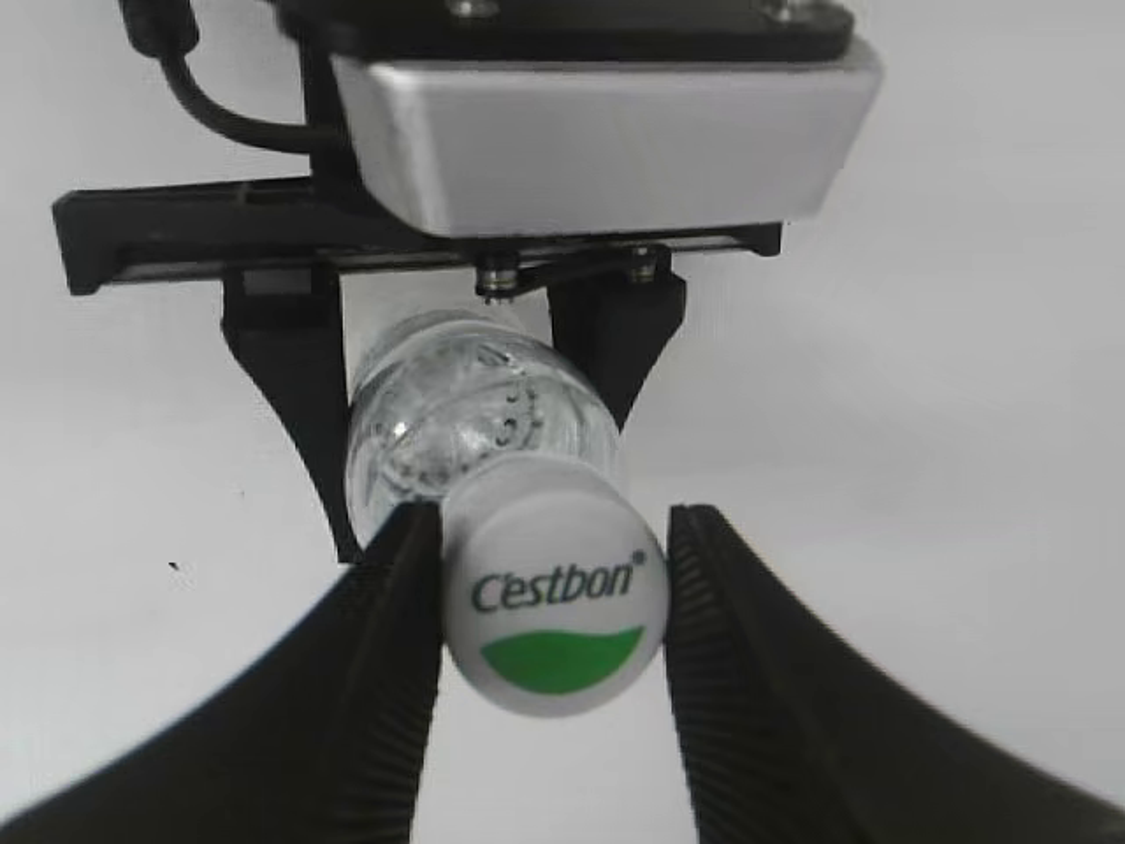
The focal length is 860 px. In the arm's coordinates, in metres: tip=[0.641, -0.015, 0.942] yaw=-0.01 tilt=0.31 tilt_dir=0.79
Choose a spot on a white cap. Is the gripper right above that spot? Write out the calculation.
White cap: pixel (554, 607)
Where the gripper would land: (558, 570)
Error right in the image ≈ -0.003 m
Error up in the image ≈ 0.000 m
Image right, in the arm's axes = (cos(yaw), sin(yaw)) = (cos(-0.01), sin(-0.01)) = (1.000, -0.010)
Image up, in the arm's axes = (-sin(yaw), cos(yaw)) = (0.010, 1.000)
Move = error right × image right + error up × image up = -0.003 × (1.000, -0.010) + 0.000 × (0.010, 1.000) = (-0.003, 0.000) m
Goal = tip + move = (0.641, -0.015) + (-0.003, 0.000) = (0.638, -0.015) m
Length of the move = √((-0.003)² + 0.000²) = 0.003 m
Lined up (within 0.02 m)? 0.003 < 0.02, so yes
